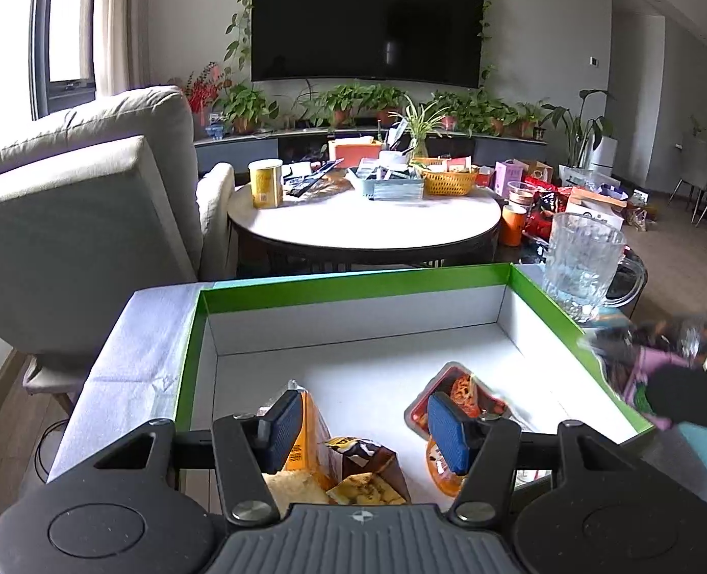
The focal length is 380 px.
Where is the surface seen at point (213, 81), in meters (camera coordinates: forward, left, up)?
(2.009, 0.863, 1.281)

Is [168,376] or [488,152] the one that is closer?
[168,376]

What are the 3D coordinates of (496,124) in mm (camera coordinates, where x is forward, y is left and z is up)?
(2363, -977, 1142)

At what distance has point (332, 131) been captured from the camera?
2184 mm

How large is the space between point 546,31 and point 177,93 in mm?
3019

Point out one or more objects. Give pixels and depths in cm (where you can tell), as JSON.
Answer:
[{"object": "green-rimmed box", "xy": [351, 286], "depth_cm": 30.0}, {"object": "orange packet", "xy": [307, 444], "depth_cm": 17.3}, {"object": "red packet", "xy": [463, 389], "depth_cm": 25.5}, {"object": "brown snack packet", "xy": [361, 467]}]

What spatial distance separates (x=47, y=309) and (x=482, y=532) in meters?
0.787

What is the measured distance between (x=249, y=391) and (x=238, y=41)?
2.425m

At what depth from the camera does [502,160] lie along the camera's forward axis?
2521 mm

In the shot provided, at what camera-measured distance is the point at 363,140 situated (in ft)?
4.023

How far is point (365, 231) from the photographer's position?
2.595ft

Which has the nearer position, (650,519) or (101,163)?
(650,519)

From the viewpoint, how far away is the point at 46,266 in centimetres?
46.8

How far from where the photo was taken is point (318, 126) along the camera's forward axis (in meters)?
2.227

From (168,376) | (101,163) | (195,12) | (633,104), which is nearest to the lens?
(168,376)

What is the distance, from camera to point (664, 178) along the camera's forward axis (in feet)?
10.292

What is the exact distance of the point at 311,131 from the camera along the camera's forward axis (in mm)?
2175

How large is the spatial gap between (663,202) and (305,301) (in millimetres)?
4476
